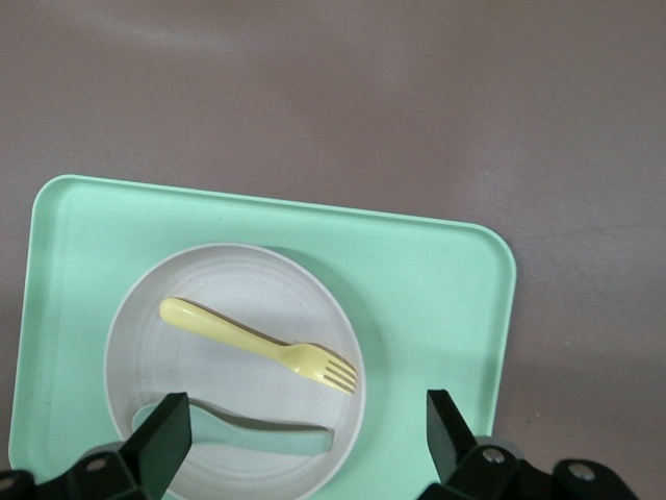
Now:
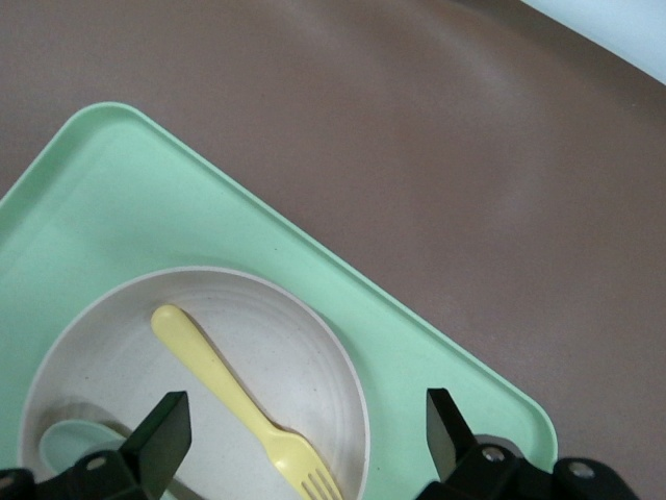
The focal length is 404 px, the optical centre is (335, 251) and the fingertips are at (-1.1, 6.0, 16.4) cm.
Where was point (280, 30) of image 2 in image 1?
[135, 51]
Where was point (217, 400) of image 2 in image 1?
[235, 348]
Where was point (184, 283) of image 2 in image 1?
[167, 277]
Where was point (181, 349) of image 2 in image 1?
[192, 325]
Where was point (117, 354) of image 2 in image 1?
[153, 351]
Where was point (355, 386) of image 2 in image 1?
[323, 291]
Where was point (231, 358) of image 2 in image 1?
[230, 314]
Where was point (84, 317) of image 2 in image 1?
[112, 335]
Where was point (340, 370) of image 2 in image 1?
[308, 282]
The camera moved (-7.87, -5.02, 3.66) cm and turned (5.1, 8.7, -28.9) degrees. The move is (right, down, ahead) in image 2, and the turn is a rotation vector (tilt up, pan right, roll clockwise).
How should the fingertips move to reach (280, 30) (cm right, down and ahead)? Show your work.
Match in image 1: (135, 51)
Lens distortion: small
With the camera's turn undone = (135, 51) rotated by (-5.1, -8.7, 28.9) degrees = (187, -6)
Disparity in x = 187 - 280 = -93 px
Pixels from centre = 187 - 335 = -148 px
Depth = (focal length · move right - pixels from centre · move ahead) / disparity = (404 · (-7.87) - (-148) · 3.66) / (-93) = (-3179.48 - (-541.68)) / (-93) = -2637.8 / (-93) = 28.4 cm
Right of the camera ≈ -3.9 cm
Down from the camera ≈ -15.7 cm
Offset = (right, down, depth) - fingertips = (-3.9, -15.7, 28.4) - (-1.1, 6.0, 16.4) = (-2.8, -21.7, 12.0) cm
Would closing now pinch that exact spot? no
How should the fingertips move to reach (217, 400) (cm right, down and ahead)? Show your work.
Match in image 1: (235, 348)
Lens distortion: small
With the camera's turn undone = (235, 348) rotated by (-5.1, -8.7, 28.9) degrees = (119, 310)
Disparity in x = 119 - 217 = -98 px
Pixels from centre = 119 - 335 = -216 px
Depth = (focal length · move right - pixels from centre · move ahead) / disparity = (404 · (-7.87) - (-216) · 3.66) / (-98) = (-3179.48 - (-790.56)) / (-98) = -2388.92 / (-98) = 24.4 cm
Right of the camera = (x - centre x) · depth / focal length = (217 - 335) · 24.4 / 404 = -7.1 cm
Down from the camera = (y - centre y) · depth / focal length = (400 - 251) · 24.4 / 404 = 9.0 cm
Offset = (right, down, depth) - fingertips = (-7.1, 9.0, 24.4) - (-1.1, 6.0, 16.4) = (-6.0, 3.0, 8.0) cm
Would closing now pinch that exact spot? no
